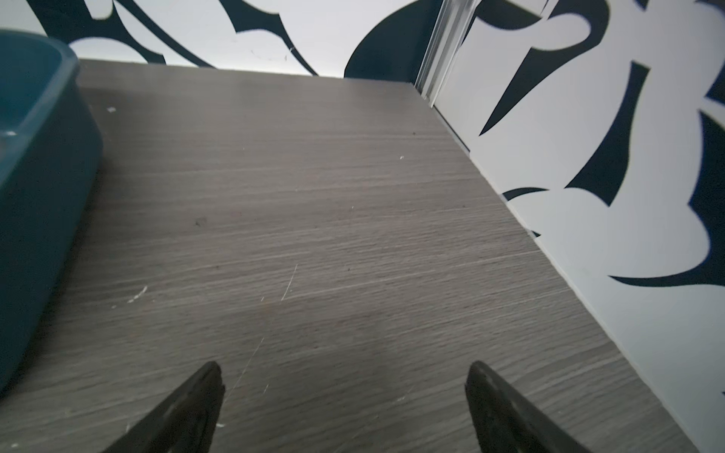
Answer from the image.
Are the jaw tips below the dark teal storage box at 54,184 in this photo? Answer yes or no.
yes
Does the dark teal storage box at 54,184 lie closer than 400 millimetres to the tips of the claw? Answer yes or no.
yes
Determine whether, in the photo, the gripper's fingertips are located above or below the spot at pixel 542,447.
above
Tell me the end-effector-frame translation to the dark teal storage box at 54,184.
168 millimetres left, 45 millimetres up, 72 millimetres forward
